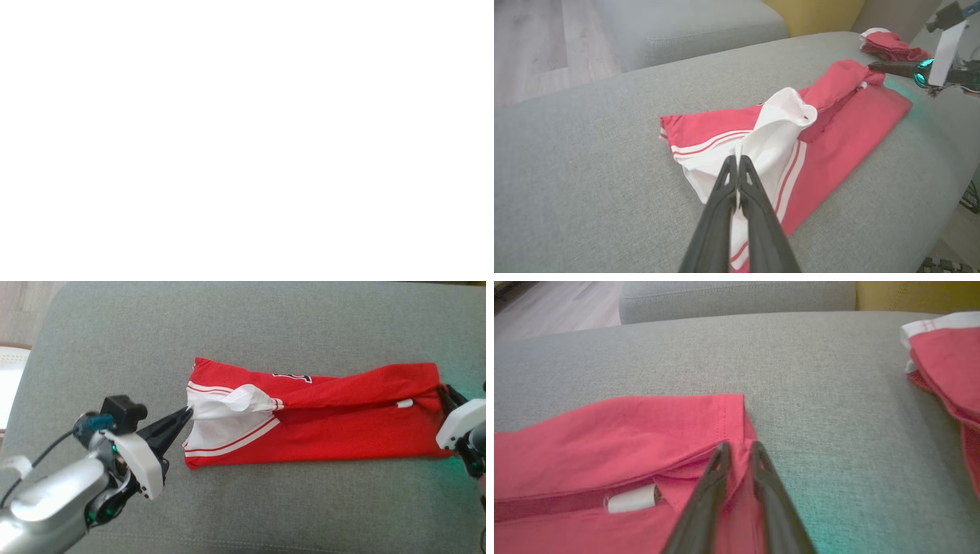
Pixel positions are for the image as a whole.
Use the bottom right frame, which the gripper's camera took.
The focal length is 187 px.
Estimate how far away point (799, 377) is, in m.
0.162
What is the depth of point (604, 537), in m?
0.099
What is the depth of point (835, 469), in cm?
12.0
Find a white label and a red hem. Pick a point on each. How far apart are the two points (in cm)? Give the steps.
White label: at (631, 503), depth ≈ 10.2 cm
Red hem: at (737, 432), depth ≈ 11.6 cm
Difference in the image plane ≈ 7.1 cm
Depth difference = 11.6 − 10.2 = 1.4 cm
Total distance = √(difference in the image plane² + depth difference²) = √(7.1² + 1.4²) = 7.2 cm
